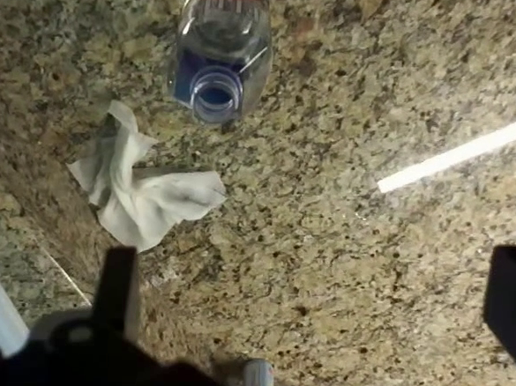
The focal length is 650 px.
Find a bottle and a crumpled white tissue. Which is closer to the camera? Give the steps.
Bottle: at (228, 39), depth ≈ 43.7 cm
Crumpled white tissue: at (145, 193), depth ≈ 60.5 cm
Comparison: 43.7 < 60.5
Closer to the camera: bottle
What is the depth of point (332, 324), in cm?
70.6
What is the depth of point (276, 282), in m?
0.677
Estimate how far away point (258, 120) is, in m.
0.577
